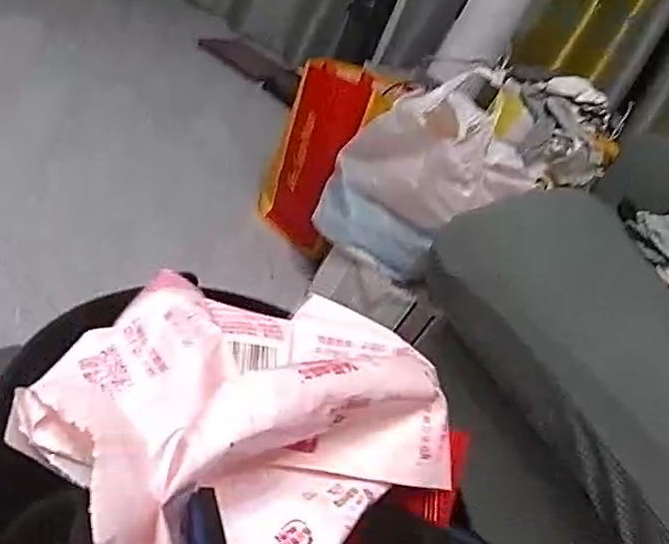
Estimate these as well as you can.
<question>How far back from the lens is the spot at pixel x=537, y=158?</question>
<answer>~119.0 cm</answer>
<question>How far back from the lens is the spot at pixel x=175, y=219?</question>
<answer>~109.1 cm</answer>
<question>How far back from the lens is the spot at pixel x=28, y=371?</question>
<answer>~21.0 cm</answer>
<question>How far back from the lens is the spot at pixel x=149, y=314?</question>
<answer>~15.1 cm</answer>
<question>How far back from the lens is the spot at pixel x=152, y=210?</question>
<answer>~107.4 cm</answer>
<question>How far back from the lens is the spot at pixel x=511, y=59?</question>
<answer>~170.1 cm</answer>
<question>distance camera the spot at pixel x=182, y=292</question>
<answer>~16.0 cm</answer>
